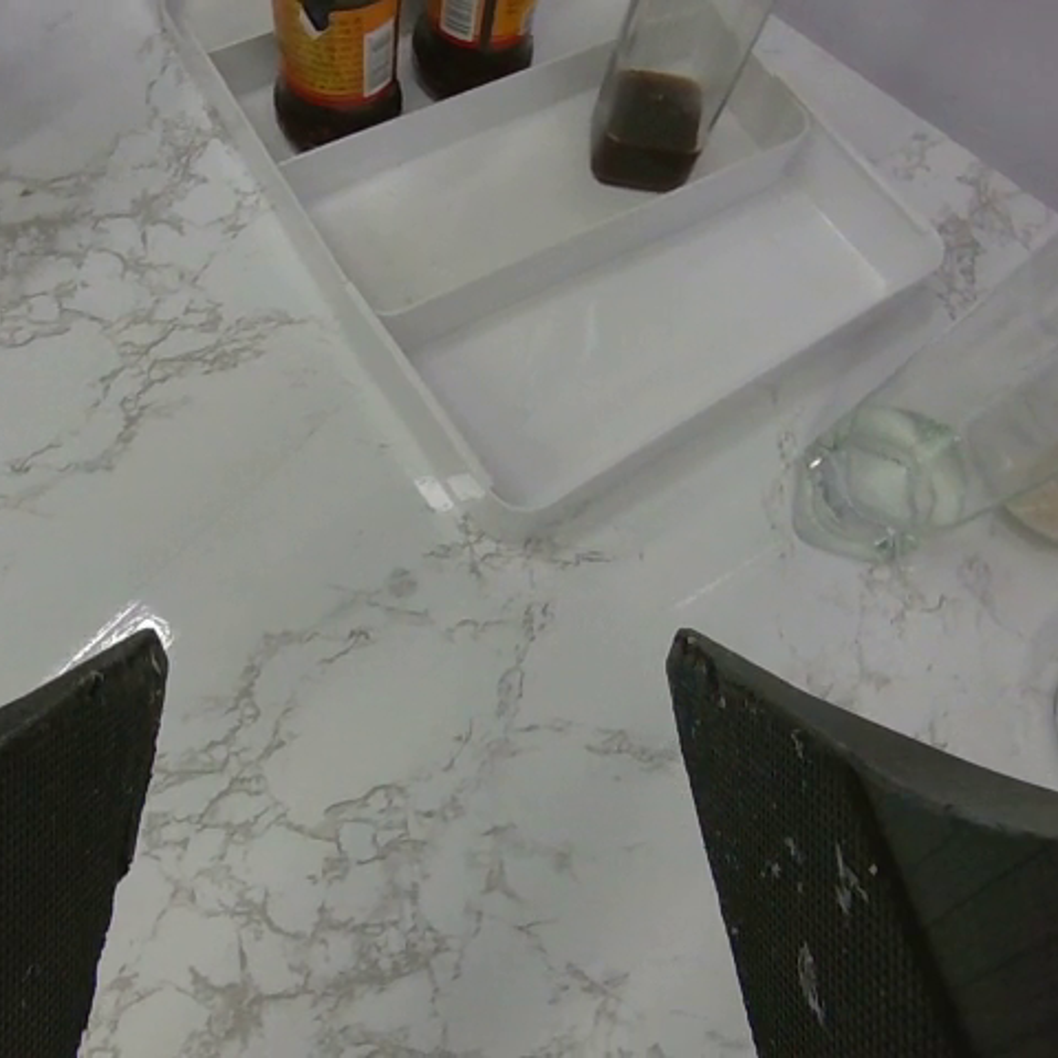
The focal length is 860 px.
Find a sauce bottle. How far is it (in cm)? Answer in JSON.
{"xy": [336, 87], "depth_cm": 40.1}
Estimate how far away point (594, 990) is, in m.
0.336
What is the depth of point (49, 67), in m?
0.468
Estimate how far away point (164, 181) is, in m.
0.448
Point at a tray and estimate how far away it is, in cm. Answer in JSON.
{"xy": [547, 318], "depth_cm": 43.2}
